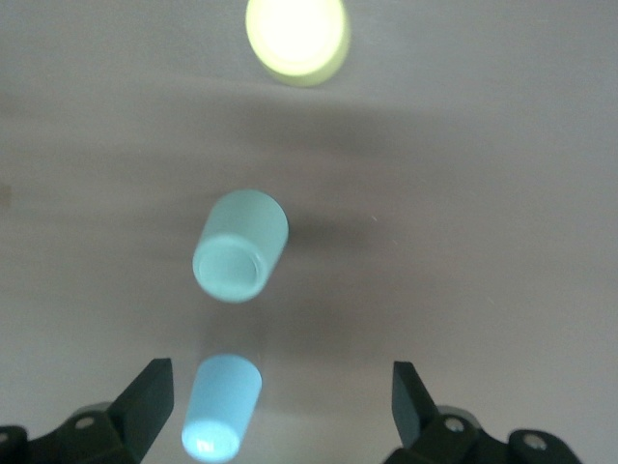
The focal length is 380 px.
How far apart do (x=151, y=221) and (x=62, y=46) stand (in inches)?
6.09

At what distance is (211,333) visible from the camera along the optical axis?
1.317 ft

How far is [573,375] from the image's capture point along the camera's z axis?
41.8cm

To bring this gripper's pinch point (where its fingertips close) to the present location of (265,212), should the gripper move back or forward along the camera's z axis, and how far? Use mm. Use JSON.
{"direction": "forward", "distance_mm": 150}

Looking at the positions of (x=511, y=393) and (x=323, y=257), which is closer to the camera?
(x=323, y=257)

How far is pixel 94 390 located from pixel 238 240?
1.061 ft

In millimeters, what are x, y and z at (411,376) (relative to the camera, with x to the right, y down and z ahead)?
(36, 51, 132)

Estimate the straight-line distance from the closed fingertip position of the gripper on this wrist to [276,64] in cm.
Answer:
16.6

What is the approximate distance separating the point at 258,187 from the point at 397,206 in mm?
127

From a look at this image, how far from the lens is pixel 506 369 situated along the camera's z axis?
41.6cm

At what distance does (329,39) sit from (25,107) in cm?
27.0

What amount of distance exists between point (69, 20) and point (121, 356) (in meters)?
0.33

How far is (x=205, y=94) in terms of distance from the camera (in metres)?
0.30

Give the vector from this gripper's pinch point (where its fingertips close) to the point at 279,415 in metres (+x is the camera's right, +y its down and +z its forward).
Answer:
(-0.028, 0.160, 0.286)

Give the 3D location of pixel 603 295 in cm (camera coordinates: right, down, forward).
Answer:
(29.7, 6.3, 37.5)

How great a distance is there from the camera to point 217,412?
35.4 centimetres

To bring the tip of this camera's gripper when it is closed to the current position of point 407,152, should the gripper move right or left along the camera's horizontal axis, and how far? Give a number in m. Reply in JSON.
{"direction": "right", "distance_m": 0.093}

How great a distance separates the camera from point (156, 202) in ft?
1.12

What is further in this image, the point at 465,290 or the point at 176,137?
the point at 465,290

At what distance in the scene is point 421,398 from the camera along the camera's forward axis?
0.12 meters

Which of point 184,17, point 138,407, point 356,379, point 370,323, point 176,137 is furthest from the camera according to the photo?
point 356,379

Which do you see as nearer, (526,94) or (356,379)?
(526,94)

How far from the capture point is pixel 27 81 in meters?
0.30

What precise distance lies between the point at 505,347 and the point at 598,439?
201 mm

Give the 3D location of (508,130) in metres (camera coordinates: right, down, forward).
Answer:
(0.166, -0.086, 0.312)

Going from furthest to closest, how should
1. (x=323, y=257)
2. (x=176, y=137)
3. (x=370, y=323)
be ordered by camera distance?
(x=370, y=323)
(x=323, y=257)
(x=176, y=137)

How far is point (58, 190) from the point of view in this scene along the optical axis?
33.9cm
